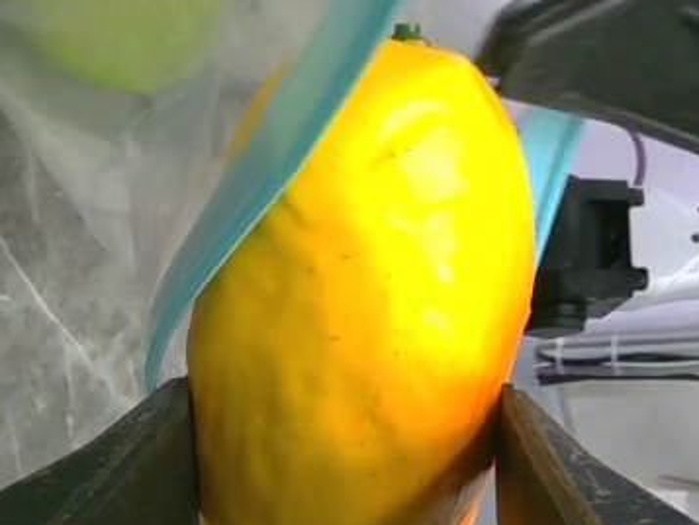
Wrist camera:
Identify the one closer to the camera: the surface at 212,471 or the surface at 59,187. the surface at 212,471
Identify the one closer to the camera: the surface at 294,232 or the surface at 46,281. the surface at 294,232
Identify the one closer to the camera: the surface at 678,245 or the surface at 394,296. the surface at 394,296
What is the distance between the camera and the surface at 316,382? approximately 12.0 centimetres
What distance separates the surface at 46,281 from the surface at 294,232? approximately 20.4 centimetres
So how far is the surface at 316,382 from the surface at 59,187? approximately 21.5 centimetres
